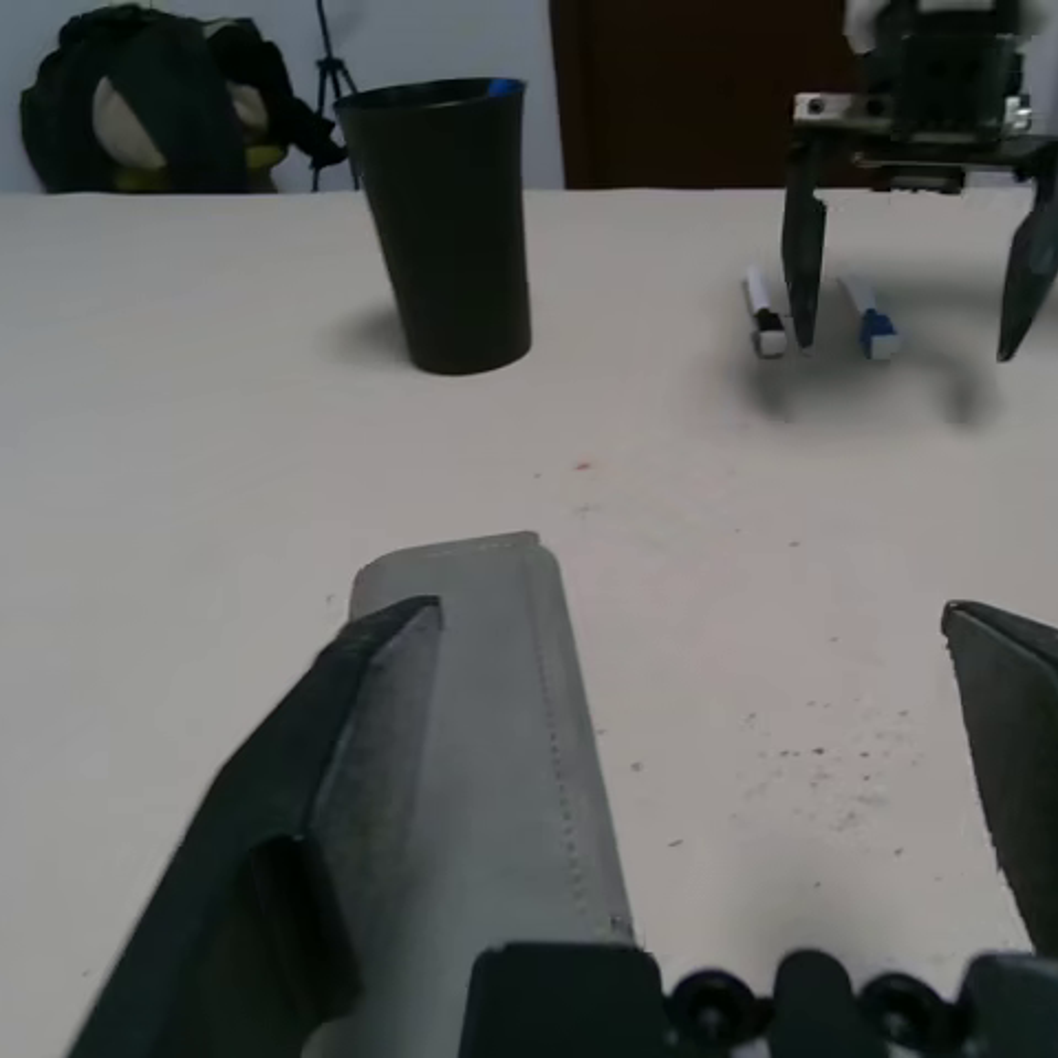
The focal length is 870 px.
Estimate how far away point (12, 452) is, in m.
0.370
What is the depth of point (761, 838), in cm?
18.6
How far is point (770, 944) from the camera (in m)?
0.167
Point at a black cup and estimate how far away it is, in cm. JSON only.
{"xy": [435, 148], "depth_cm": 33.6}
